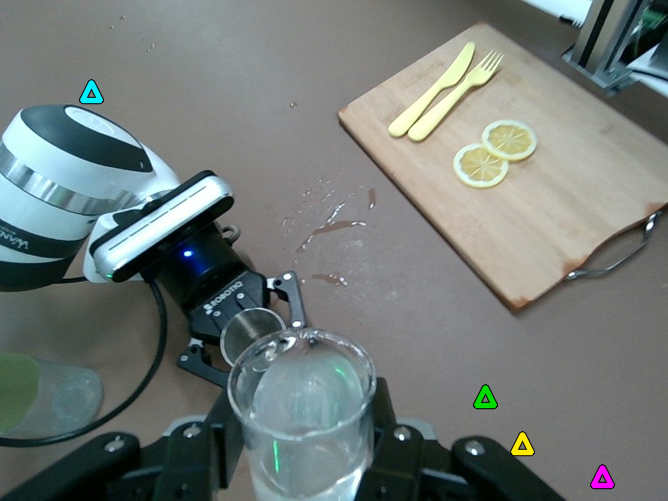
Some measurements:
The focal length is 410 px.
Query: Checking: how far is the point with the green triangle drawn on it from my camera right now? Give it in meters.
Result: about 0.375 m
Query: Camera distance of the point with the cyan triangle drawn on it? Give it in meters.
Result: about 0.689 m
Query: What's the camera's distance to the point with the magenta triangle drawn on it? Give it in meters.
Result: about 0.333 m
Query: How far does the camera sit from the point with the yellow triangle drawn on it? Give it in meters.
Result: about 0.354 m
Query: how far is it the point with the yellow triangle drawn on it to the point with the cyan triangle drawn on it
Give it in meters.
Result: about 0.809 m
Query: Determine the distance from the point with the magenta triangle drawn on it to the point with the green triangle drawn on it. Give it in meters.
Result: about 0.106 m
